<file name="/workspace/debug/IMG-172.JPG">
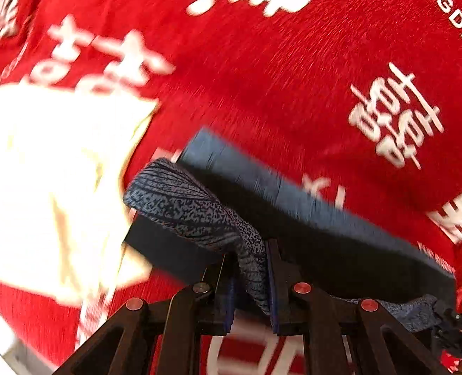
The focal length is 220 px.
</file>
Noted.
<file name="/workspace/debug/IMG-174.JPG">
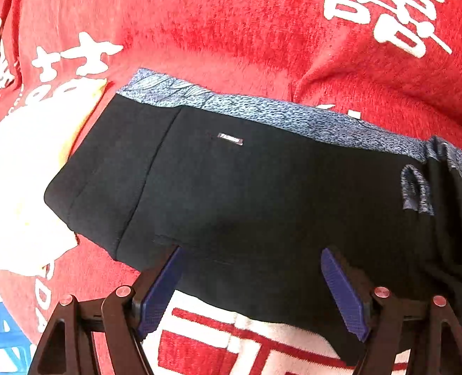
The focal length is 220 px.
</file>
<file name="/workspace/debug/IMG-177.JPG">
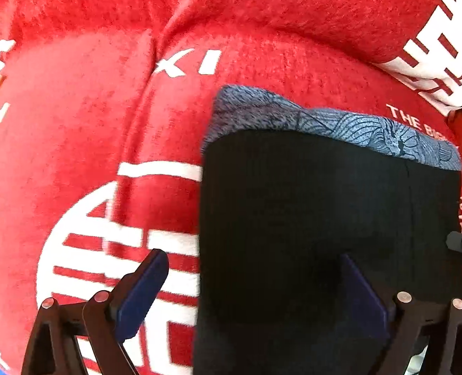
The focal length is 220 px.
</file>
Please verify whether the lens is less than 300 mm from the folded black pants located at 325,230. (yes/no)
Yes
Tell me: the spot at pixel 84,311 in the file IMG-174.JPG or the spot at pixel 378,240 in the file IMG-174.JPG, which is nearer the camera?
The spot at pixel 84,311 in the file IMG-174.JPG
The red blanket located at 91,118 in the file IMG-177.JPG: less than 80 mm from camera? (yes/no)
No
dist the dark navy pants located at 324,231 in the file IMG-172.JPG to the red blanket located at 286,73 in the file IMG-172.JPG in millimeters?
256 mm
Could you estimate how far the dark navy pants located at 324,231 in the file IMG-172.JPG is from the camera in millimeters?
308 mm
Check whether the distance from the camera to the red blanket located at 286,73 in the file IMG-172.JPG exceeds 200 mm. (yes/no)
Yes
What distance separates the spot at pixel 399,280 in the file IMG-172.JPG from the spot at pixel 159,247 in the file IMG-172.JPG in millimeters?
435 mm
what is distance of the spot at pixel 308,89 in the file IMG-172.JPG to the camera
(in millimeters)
307 mm
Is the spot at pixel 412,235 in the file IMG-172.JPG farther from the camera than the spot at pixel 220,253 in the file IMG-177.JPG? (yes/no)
Yes
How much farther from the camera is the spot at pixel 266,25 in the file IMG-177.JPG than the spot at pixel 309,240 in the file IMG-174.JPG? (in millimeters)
68 mm
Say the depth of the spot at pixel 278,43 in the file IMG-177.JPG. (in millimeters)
241 mm
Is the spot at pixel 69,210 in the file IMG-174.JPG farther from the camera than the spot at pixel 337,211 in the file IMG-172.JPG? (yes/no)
No
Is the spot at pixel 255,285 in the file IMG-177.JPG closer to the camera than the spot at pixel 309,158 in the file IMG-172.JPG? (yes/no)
Yes
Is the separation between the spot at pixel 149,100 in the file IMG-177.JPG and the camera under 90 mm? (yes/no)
No
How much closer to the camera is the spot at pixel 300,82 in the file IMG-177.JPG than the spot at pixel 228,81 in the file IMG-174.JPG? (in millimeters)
44 mm
